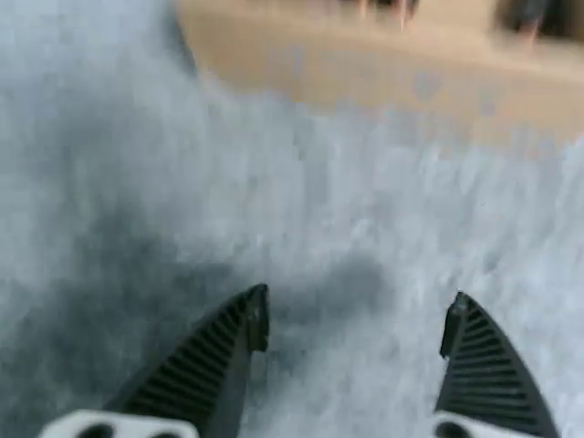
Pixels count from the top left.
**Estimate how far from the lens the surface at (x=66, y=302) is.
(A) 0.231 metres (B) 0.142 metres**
B

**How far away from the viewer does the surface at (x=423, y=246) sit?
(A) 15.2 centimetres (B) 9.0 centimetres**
A

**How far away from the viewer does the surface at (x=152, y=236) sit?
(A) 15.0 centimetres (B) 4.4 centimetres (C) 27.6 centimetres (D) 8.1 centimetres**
A

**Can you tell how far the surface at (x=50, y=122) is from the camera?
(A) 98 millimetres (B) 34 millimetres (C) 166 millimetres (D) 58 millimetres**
C

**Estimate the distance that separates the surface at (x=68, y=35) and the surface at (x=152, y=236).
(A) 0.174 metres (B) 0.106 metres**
B

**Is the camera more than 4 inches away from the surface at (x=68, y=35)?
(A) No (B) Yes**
B

